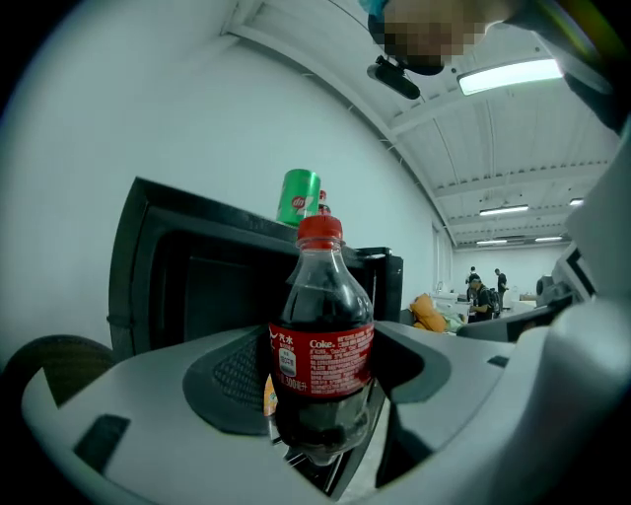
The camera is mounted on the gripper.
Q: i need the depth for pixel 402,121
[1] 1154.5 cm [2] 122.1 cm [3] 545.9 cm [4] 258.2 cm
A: 2
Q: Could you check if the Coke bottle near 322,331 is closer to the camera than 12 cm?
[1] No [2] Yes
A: 2
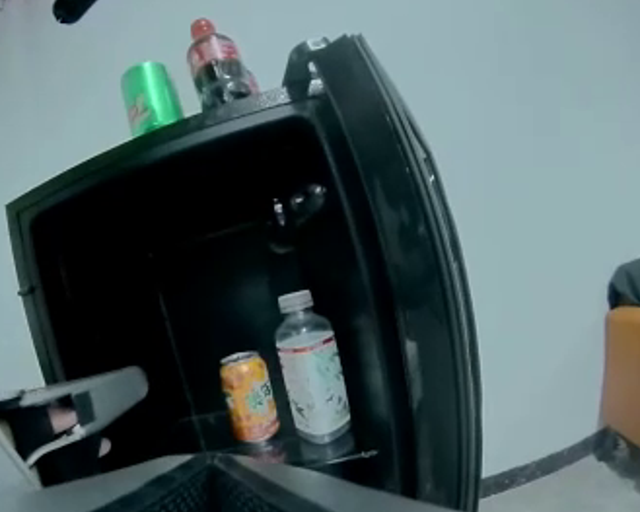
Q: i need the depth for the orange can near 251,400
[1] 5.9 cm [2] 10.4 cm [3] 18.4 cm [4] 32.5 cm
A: 4
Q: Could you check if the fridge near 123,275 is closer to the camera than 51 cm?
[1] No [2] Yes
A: 2
